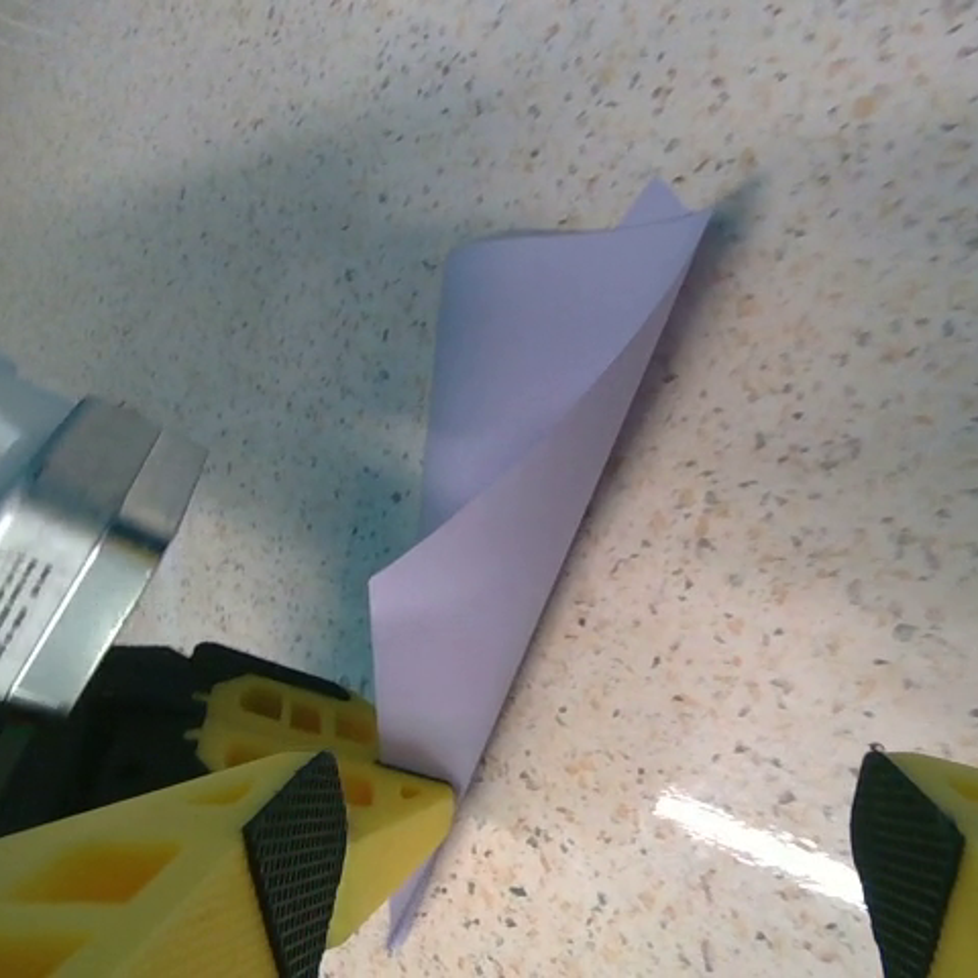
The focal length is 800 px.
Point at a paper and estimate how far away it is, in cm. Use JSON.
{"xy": [553, 320], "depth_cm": 19.1}
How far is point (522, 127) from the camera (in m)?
0.20
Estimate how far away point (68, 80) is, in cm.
42.8
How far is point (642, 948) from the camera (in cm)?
17.3
